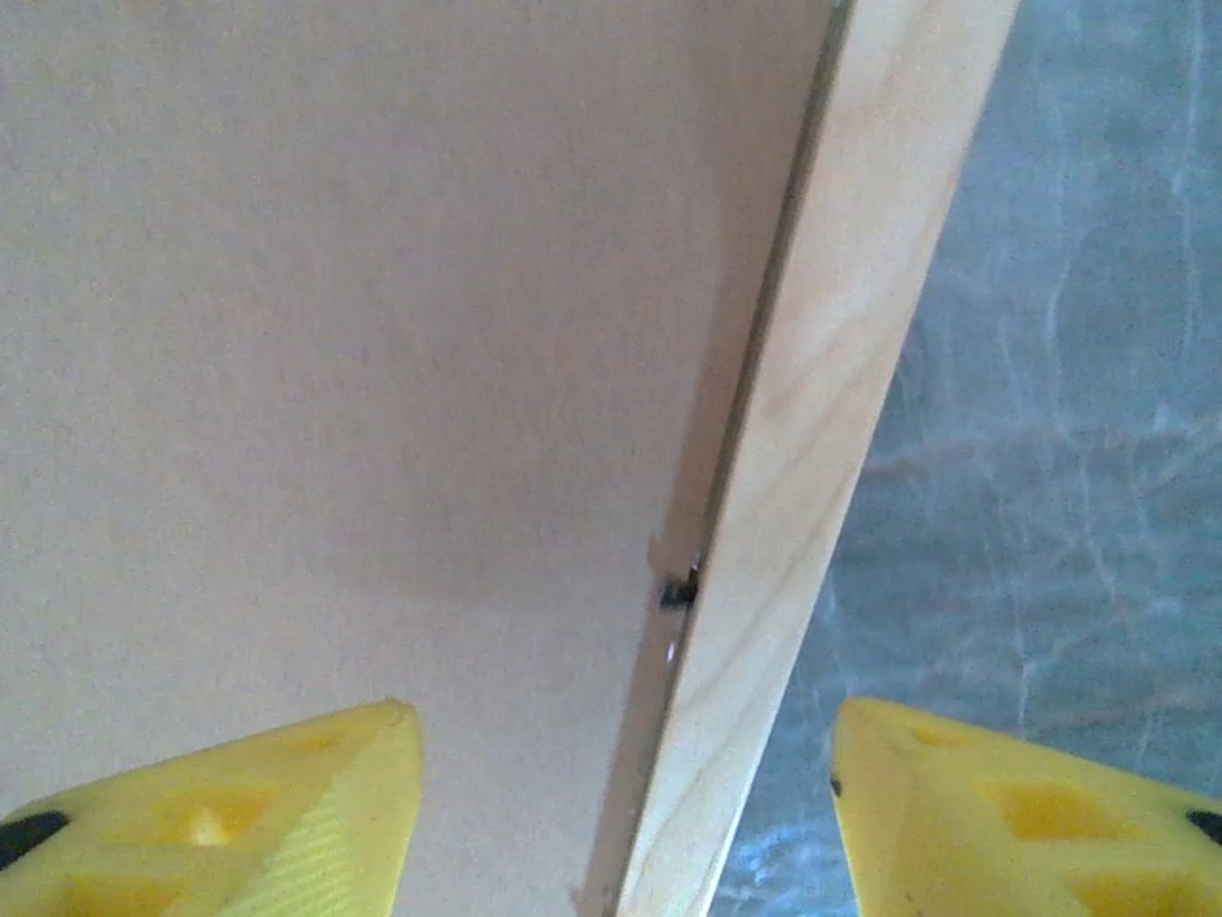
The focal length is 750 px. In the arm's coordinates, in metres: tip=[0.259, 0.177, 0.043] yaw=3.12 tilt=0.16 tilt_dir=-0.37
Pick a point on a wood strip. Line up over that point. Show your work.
Wood strip: at (913, 62)
Spot straight below the gripper: (649, 600)
Offset right in the picture ≈ 0.028 m
Offset up in the picture ≈ 0.077 m
Picture right, in the arm's axes = (cos(yaw), sin(yaw)) = (cos(3.12), sin(3.12)) = (-1.000, 0.022)
Picture up, in the arm's axes = (-sin(yaw), cos(yaw)) = (-0.022, -1.000)
Move = offset right · picture right + offset up · picture up = 0.028 · (-1.000, 0.022) + 0.077 · (-0.022, -1.000) = (-0.030, -0.076) m
Target = tip + move = (0.259, 0.177) + (-0.030, -0.076) = (0.229, 0.101) m
Distance to move = √((-0.030)² + (-0.076)²) = 0.082 m
Already lined up (within 0.02 m)? 0.082 ≥ 0.02, so no
